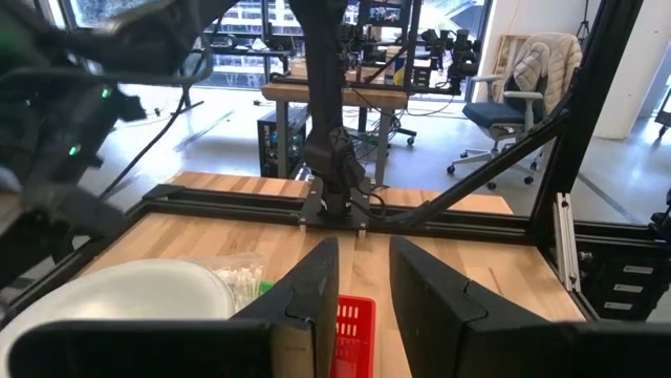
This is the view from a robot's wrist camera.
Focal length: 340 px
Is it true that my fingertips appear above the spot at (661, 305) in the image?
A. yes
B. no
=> A. yes
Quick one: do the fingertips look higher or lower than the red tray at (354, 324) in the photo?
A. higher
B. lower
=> A. higher
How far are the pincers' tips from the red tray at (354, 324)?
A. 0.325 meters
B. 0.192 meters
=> A. 0.325 meters
